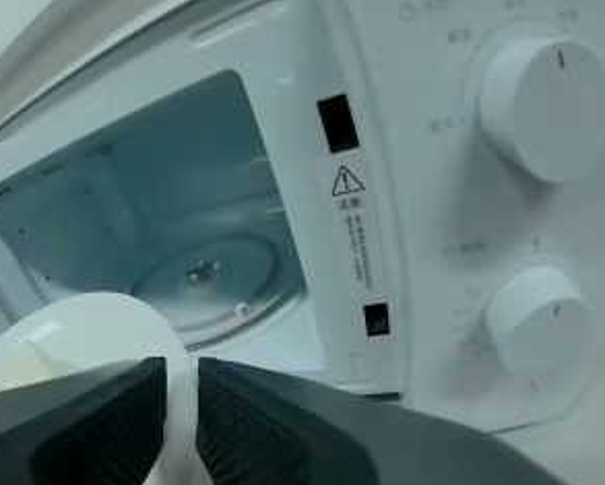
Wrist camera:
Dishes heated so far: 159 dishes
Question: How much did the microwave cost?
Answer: Can't tell from the photo.

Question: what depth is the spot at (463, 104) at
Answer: 8.9 centimetres.

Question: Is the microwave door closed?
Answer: No, the inside of the microwave is open to view.

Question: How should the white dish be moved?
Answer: Keep a firm grip on its rim and hold it level so nothing spills.

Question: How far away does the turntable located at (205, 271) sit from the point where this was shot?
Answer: 33.4 centimetres.

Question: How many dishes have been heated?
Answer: 159 dishes

